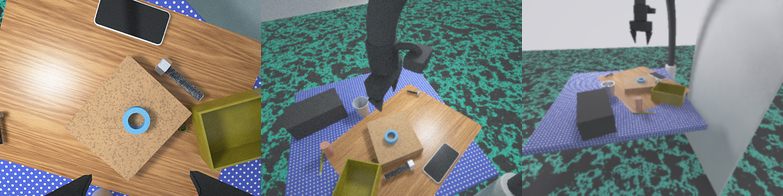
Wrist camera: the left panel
With the gripper as reference, the bin sits to the right.
In the wrist view, the vertical jog that puts the tool tip in line with the bolt at column 178, row 78 is 3.0 in up.
Relative to the gripper, the phone is on the left.
Measured from the fingertips, the roll of tape is 8.4 in away.
Only counting the approach direction, the bin is forward of the fingertip plane by 10.3 in.
To line up on the phone, the camera view shows the gripper should go up.
The lateral shift required before the jaws line up with the nut is 3.9 in to the right.
